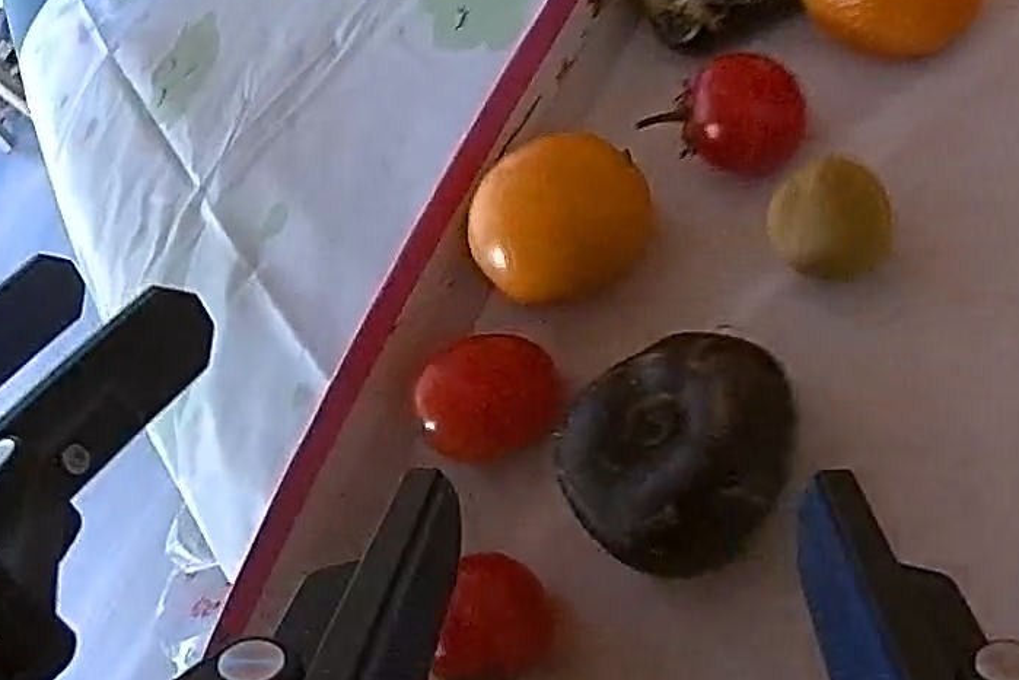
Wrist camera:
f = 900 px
(1) Does the dark round fruit at (672, 454) surpass 2 cm in width? Answer yes or no.
Solution: Yes.
